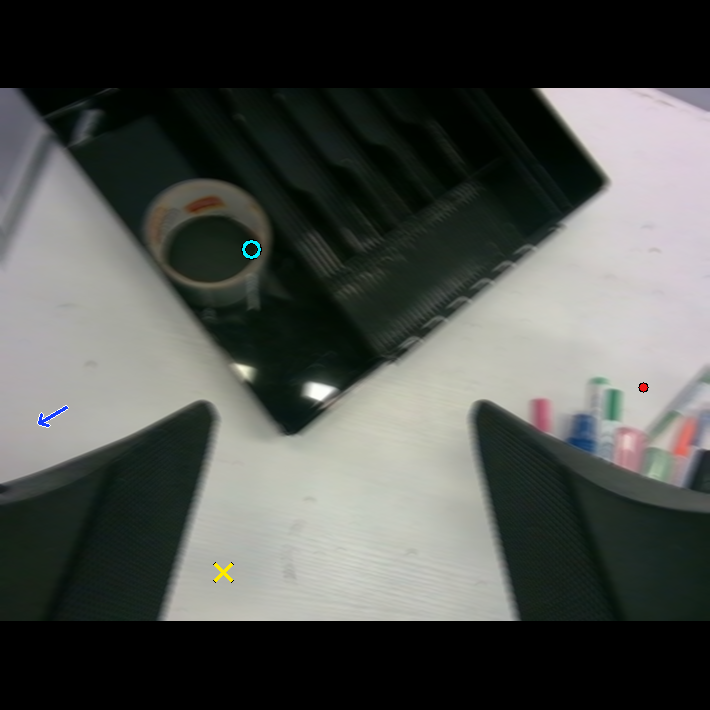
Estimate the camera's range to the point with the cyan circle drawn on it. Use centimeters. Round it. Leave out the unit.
36

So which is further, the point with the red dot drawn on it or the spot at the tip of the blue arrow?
point with the red dot drawn on it

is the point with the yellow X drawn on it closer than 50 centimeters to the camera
yep

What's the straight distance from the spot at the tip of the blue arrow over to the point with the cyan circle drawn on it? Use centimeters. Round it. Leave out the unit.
20

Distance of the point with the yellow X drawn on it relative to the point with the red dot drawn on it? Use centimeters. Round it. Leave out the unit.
41

